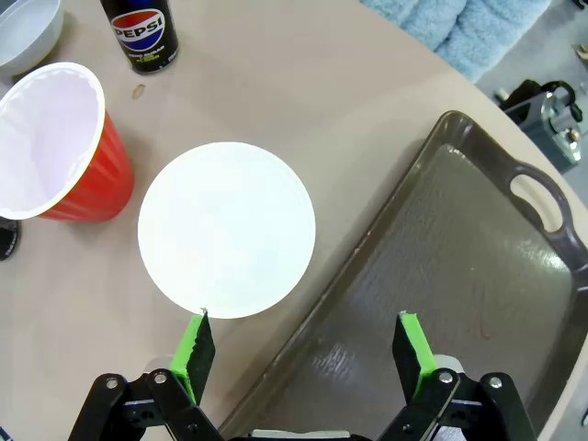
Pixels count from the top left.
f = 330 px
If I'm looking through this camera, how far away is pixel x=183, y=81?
About 27.0 cm from the camera.

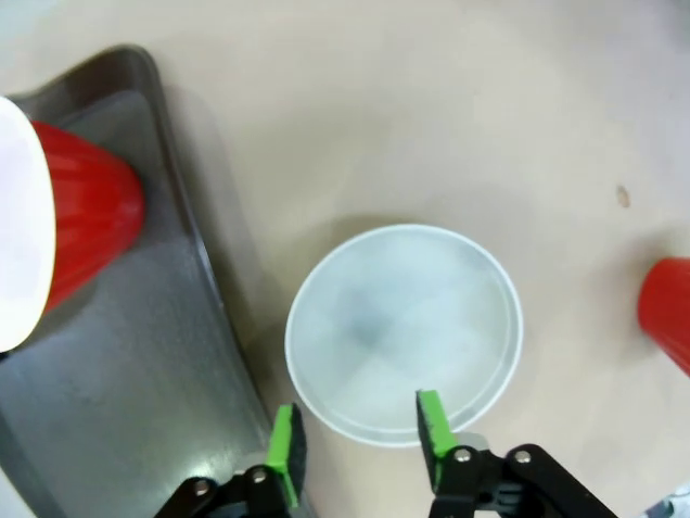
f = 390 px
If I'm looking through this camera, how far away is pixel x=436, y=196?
About 20.9 cm from the camera.

